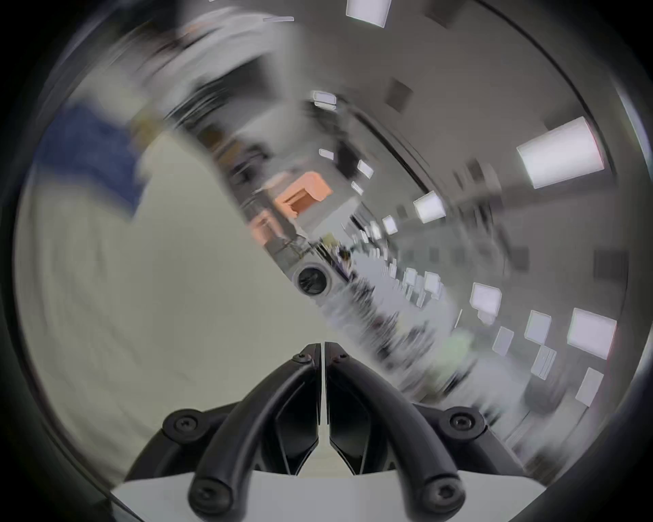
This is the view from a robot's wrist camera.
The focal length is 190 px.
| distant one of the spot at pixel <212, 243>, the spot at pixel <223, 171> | The spot at pixel <223, 171>. |
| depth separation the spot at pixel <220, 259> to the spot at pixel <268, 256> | 1.8 ft. |
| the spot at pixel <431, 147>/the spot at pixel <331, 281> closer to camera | The spot at pixel <331, 281>. |
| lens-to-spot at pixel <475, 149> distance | 11.2 ft. |
